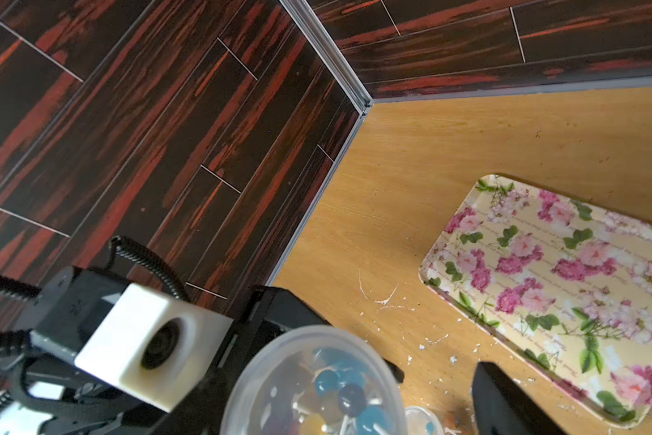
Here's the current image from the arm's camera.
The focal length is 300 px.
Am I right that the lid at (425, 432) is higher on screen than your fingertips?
No.
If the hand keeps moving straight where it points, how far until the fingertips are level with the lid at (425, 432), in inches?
Looks like 5 in.
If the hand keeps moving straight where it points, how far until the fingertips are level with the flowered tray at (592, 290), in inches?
Looks like 9 in.
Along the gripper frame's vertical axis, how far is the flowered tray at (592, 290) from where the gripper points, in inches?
You'd move 6 in down.
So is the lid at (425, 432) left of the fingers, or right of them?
I'm going with right.
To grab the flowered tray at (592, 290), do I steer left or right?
Right, as far as I can tell.
